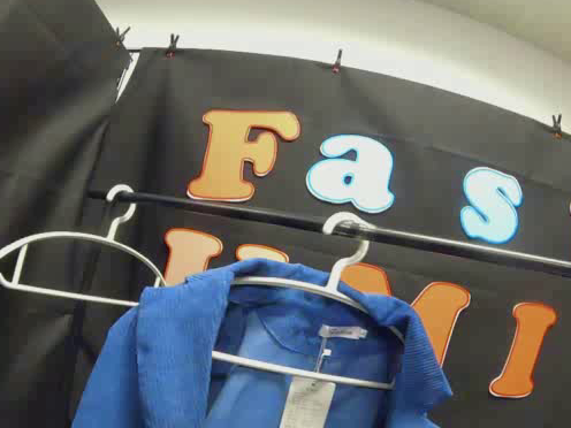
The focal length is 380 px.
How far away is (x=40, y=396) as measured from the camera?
720mm

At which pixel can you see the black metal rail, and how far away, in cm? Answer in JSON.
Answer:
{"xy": [451, 244], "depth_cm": 35.9}

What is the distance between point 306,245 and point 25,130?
78.0 centimetres

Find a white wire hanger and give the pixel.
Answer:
[336, 274]

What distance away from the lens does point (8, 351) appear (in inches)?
25.32

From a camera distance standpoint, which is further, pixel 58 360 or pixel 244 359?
pixel 58 360

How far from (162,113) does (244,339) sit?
3.071 ft

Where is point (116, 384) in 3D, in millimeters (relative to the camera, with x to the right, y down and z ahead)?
(-139, 156, 248)

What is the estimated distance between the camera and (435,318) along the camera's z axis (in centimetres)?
82.6

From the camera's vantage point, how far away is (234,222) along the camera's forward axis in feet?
3.076

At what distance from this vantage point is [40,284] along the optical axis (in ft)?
2.552

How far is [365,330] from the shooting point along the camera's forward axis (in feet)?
1.288

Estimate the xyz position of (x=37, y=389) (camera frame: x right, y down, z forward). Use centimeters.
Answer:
(-66.9, 51.4, 71.4)

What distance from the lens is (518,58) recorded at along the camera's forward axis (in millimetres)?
1391

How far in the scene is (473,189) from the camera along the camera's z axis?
91.7 cm

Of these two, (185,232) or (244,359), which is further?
(185,232)

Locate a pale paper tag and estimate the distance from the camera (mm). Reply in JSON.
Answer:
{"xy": [305, 410], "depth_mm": 356}

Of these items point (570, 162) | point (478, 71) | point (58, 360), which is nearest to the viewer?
point (58, 360)

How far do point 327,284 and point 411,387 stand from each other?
6.27 inches

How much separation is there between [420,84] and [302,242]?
0.699 meters
